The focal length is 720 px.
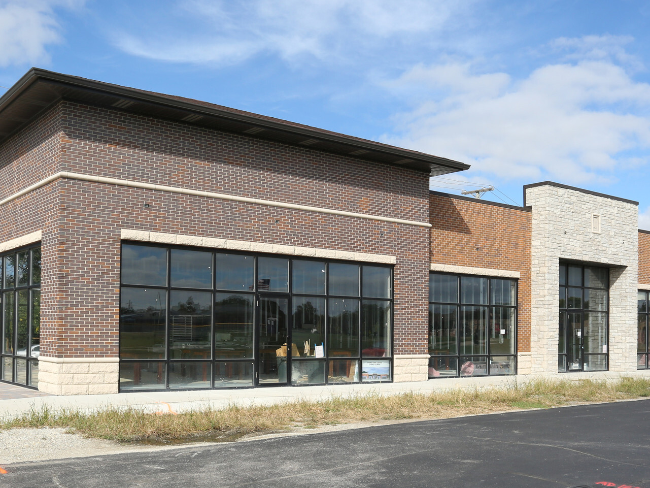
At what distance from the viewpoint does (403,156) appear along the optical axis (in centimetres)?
2109

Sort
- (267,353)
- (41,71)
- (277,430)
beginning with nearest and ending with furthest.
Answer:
(277,430) < (41,71) < (267,353)

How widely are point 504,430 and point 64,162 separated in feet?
36.4

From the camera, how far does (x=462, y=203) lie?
24.2 meters

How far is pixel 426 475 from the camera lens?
29.1 feet

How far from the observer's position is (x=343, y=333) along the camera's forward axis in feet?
67.5

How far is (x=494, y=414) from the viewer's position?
15520 mm

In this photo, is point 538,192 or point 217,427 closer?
point 217,427

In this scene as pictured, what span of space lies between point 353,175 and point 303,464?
12.6m

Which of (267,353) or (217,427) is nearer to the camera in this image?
(217,427)

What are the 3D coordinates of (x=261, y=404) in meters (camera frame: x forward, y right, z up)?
(15.34, -1.34, -3.43)

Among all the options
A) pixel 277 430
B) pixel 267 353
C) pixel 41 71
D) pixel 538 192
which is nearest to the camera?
pixel 277 430

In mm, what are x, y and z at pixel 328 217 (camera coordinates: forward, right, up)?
(20319, 97, 738)

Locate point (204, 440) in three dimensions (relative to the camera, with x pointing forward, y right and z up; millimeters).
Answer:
(11780, -1955, -3198)

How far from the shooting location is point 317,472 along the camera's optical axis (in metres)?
9.06

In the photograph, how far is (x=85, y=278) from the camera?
16.6 m

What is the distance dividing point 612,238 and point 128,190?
1994cm

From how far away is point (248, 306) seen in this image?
18.8m

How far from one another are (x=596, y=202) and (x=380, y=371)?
12.7 m

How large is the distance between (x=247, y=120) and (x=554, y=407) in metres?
10.3

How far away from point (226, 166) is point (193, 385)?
18.3 feet

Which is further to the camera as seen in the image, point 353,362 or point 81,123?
point 353,362

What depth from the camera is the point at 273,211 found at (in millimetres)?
19317
